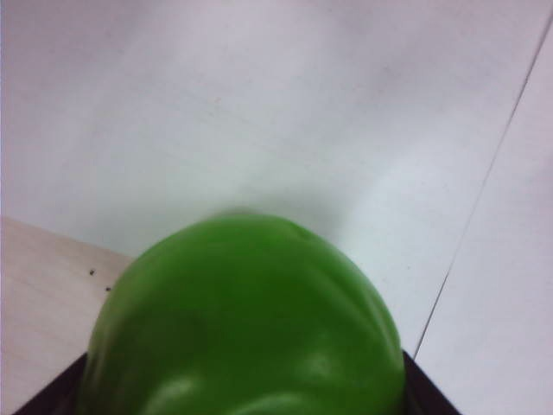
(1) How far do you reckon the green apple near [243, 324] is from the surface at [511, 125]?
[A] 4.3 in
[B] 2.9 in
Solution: [A]
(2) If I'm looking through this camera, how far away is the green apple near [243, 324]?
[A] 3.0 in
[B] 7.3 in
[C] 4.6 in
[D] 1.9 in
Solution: [A]
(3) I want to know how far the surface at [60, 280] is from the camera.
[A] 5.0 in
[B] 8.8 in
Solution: [A]
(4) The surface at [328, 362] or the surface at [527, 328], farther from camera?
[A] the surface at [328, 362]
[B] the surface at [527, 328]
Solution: [B]
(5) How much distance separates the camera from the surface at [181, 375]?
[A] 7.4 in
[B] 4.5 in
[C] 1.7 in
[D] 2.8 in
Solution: [D]
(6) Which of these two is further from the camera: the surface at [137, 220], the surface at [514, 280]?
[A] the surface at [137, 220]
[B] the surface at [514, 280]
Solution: [B]
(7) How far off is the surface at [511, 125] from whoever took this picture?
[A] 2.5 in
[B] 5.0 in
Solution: [B]
